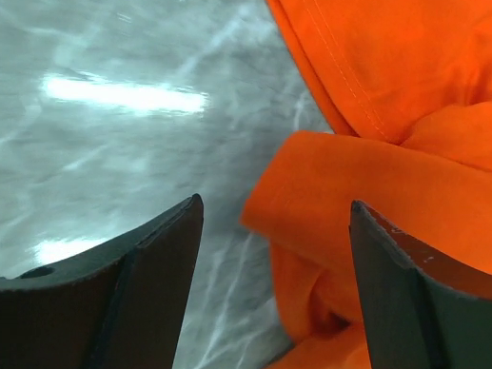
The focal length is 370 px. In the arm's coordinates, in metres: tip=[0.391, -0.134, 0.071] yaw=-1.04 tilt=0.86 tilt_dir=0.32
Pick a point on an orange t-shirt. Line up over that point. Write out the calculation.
Orange t-shirt: at (443, 75)
Going straight down, the gripper lands at: (256, 191)
Error right in the picture ~ 0.106 m
Error up in the picture ~ 0.066 m
Picture right, in the arm's axes = (cos(yaw), sin(yaw)) = (cos(-1.04), sin(-1.04)) = (0.506, -0.862)
Picture up, in the arm's axes = (-sin(yaw), cos(yaw)) = (0.862, 0.506)
Move = error right * picture right + error up * picture up = 0.106 * (0.506, -0.862) + 0.066 * (0.862, 0.506) = (0.111, -0.058) m
Target = tip + move = (0.391, -0.134) + (0.111, -0.058) = (0.502, -0.192) m
Distance to move = sqrt(0.111**2 + (-0.058)**2) = 0.125 m
Already lined up (within 0.02 m)? 0.125 >= 0.02, so no
